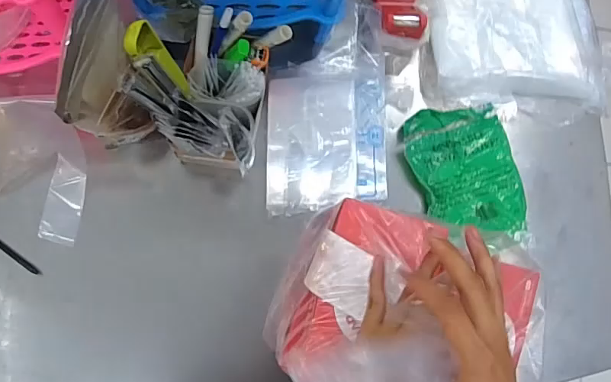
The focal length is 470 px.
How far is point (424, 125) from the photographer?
0.56 meters

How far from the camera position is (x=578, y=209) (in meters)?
0.58

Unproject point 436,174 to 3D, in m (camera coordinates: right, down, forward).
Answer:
(0.159, -0.022, 0.558)

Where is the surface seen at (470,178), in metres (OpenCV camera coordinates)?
(0.206, -0.017, 0.564)

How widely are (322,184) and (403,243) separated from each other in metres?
0.15

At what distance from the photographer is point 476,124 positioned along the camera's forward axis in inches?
22.46

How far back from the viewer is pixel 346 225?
421 millimetres

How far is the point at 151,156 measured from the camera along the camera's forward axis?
53.5cm

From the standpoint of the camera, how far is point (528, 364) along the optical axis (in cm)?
55.9

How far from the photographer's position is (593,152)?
0.60 m

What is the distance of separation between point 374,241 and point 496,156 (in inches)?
9.94

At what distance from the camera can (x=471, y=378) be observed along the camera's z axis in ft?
0.94

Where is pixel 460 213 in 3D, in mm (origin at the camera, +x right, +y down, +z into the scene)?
(192, 27, 561)

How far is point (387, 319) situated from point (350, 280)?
0.170 feet

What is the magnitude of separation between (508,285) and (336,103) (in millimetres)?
282

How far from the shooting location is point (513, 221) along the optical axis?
0.55 metres
